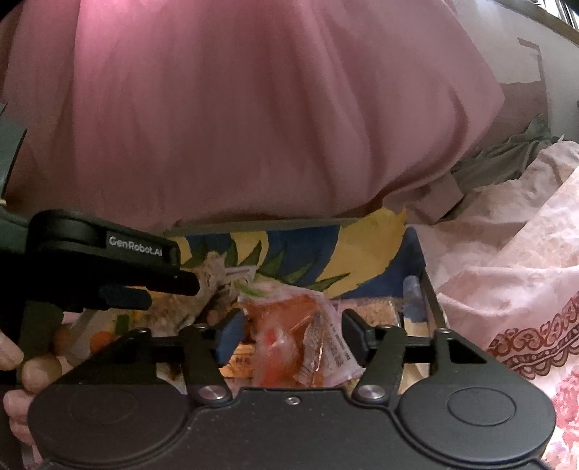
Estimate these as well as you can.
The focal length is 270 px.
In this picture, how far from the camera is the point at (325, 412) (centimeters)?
5.1
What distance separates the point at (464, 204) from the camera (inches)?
15.4
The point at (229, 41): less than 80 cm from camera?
Yep.
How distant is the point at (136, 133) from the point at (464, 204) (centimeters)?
65.2
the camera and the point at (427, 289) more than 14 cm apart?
Yep.
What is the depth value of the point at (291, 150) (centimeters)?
42.5
